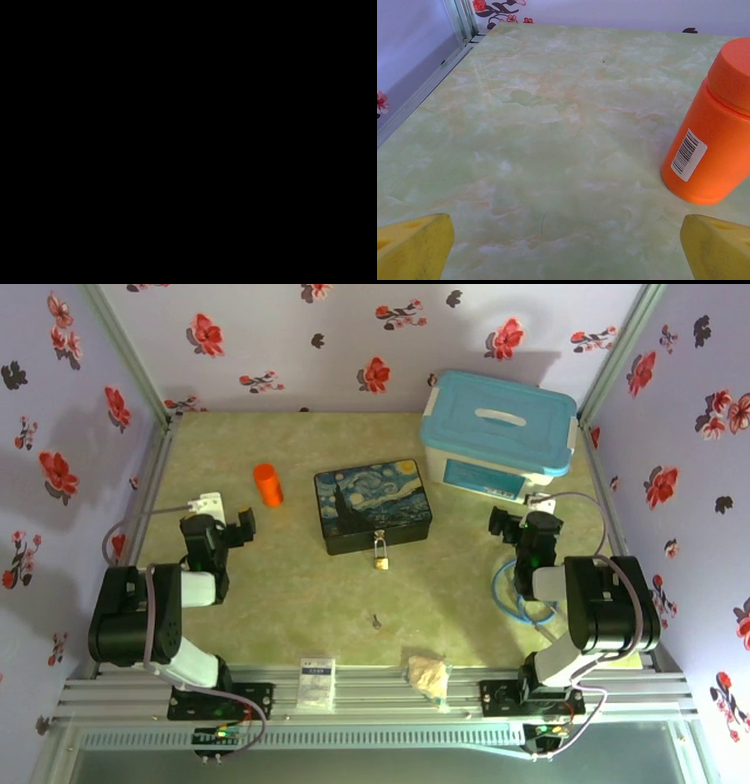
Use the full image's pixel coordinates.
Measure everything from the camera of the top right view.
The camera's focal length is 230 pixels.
**Question:** How far is it from the fingertips to the orange bottle near (715, 133) (inches)? Round it.
**Answer:** 4

